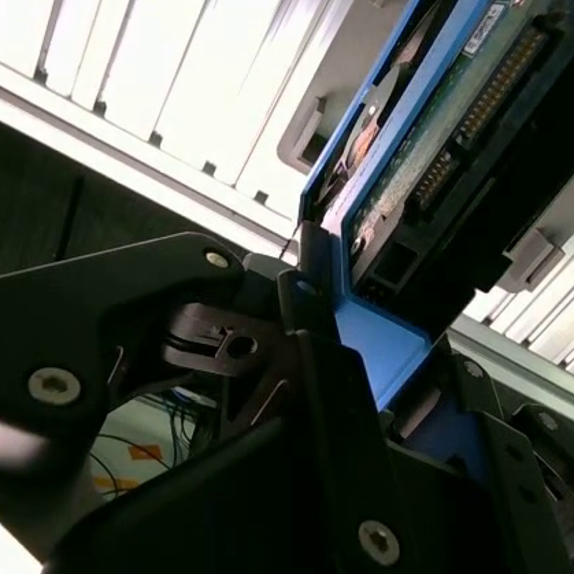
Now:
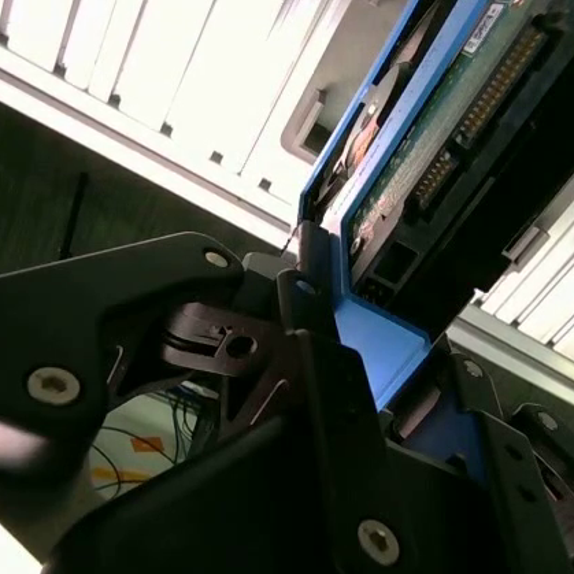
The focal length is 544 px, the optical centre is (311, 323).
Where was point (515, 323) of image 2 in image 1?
[526, 343]
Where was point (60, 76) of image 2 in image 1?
[42, 82]
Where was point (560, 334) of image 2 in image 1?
[573, 355]
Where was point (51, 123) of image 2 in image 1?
[33, 133]
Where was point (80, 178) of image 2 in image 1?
[75, 184]
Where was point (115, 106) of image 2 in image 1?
[101, 114]
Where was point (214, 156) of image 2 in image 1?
[207, 167]
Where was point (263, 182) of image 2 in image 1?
[259, 195]
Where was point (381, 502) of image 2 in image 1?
on the gripper
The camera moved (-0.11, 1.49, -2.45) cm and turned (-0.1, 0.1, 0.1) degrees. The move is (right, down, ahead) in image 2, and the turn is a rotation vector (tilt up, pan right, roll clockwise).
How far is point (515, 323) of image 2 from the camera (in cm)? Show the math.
In image 1: (526, 343)
Lens distortion: small
Without the rotation = (526, 343) rotated by (0.1, -0.1, -0.1) degrees = (525, 342)
Disparity in y = 342 - 323 = 19 px
Pixels from centre = 342 - 323 = 19 px
Depth = (focal length · move down - pixels from centre · move ahead) / disparity = (544 · 1.49 - 19 · (-2.45)) / 19 = (810.56 - (-46.55)) / 19 = 857.11 / 19 = 45.1 cm
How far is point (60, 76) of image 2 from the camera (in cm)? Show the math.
In image 1: (42, 82)
Lens distortion: small
Without the rotation = (42, 82) rotated by (0.1, -0.1, -0.1) degrees = (40, 81)
Disparity in x = 40 - 60 = -20 px
Pixels from centre = 40 - 311 = -271 px
Depth = (focal length · move right - pixels from centre · move ahead) / disparity = (544 · (-0.11) - (-271) · (-2.45)) / (-20) = (-59.84 - 663.95) / (-20) = -723.79 / (-20) = 36.2 cm
